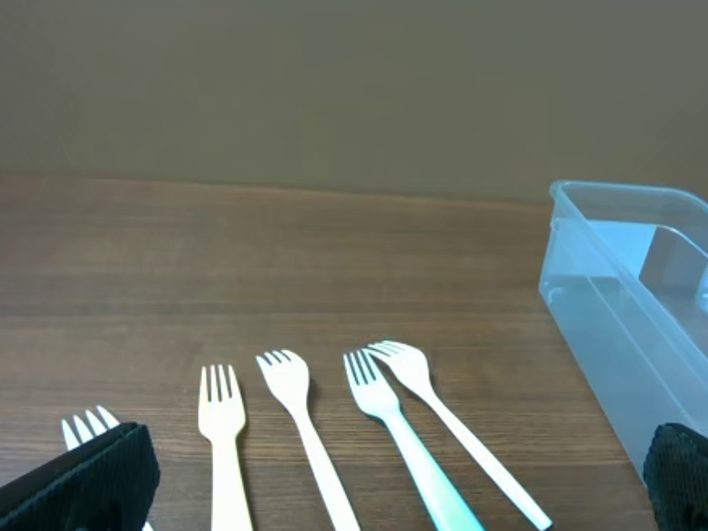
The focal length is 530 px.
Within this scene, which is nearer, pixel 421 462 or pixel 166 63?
pixel 421 462

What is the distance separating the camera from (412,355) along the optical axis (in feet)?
1.194

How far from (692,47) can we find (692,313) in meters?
0.305

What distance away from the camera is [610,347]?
0.330m

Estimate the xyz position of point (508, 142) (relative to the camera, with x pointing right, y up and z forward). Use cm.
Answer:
(18.1, 14.3, 59.6)

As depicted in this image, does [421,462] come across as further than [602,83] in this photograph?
No

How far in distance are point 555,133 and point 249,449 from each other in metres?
0.485

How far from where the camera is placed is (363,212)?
0.583 metres

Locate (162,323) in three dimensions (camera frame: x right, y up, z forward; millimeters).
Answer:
(-139, -42, 397)

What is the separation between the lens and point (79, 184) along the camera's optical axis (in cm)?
60.1

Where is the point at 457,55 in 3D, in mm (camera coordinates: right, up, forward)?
(110, 223, 548)

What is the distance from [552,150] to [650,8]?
17.5 cm

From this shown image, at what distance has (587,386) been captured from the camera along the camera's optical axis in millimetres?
356

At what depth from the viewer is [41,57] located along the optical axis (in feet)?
1.839

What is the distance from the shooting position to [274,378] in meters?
0.347

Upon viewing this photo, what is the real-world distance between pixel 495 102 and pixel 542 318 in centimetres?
27.0

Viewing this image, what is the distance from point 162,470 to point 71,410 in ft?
0.249

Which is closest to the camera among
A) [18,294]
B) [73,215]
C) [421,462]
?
[421,462]

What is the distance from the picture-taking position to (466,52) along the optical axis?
1.789 feet

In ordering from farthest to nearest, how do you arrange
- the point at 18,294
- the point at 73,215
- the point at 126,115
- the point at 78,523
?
1. the point at 126,115
2. the point at 73,215
3. the point at 18,294
4. the point at 78,523

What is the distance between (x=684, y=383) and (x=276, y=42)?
0.483m

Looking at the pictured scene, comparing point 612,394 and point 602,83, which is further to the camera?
point 602,83

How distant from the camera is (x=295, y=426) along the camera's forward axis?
31.8cm
